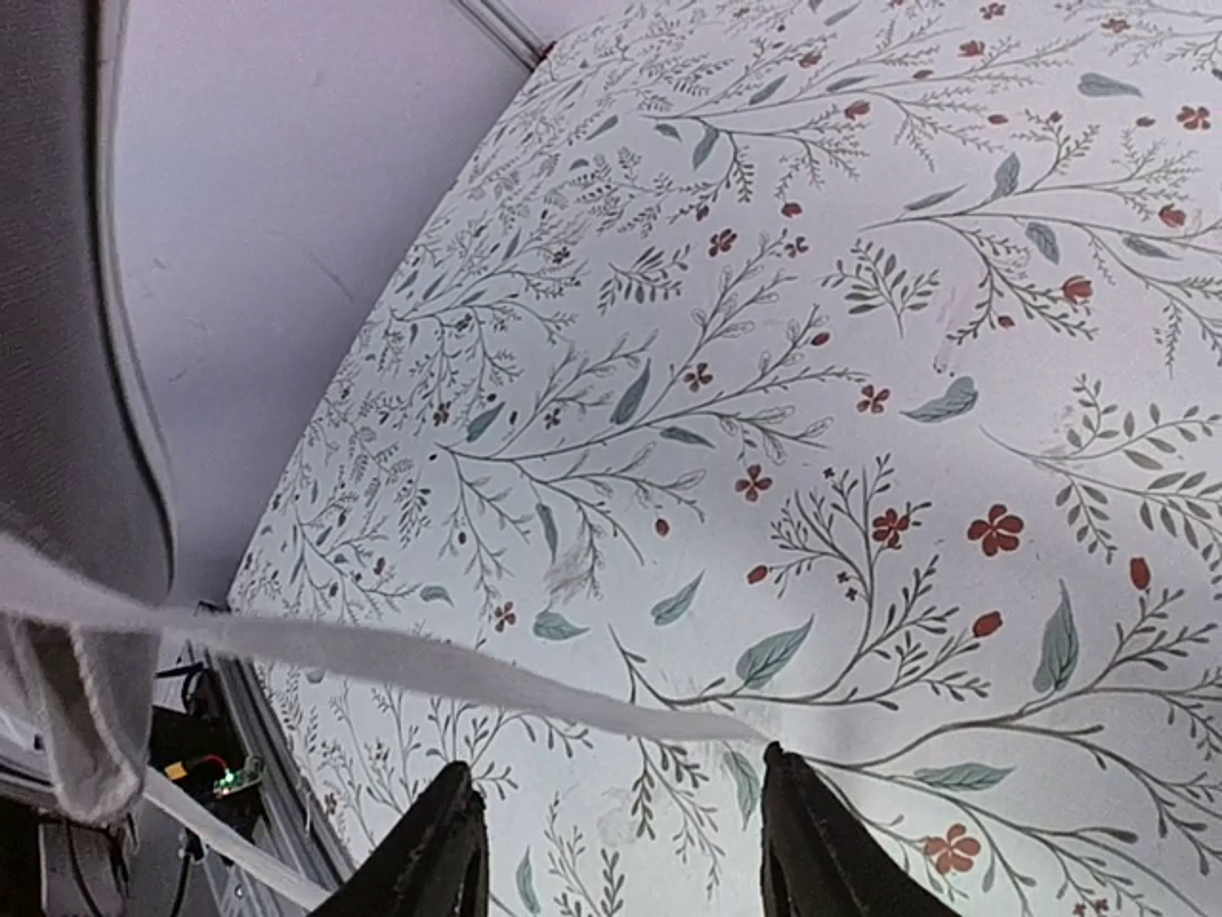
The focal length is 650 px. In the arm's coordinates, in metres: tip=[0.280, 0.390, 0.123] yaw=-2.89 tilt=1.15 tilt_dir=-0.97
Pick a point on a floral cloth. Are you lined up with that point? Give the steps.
Floral cloth: at (778, 392)
Spot straight below the gripper: (853, 792)
Gap right in the image ≈ -0.005 m
Gap up in the image ≈ 0.151 m
Image right, in the arm's axes = (cos(yaw), sin(yaw)) = (cos(-2.89), sin(-2.89)) = (-0.969, -0.249)
Image up, in the arm's axes = (-sin(yaw), cos(yaw)) = (0.249, -0.969)
Move = gap right × image right + gap up × image up = -0.005 × (-0.969, -0.249) + 0.151 × (0.249, -0.969) = (0.042, -0.145) m
New position = tip + move = (0.280, 0.390) + (0.042, -0.145) = (0.322, 0.245) m
Length of the move = √(0.042² + (-0.145)²) = 0.151 m
Lined up (within 0.02 m)? 0.151 ≥ 0.02, so no
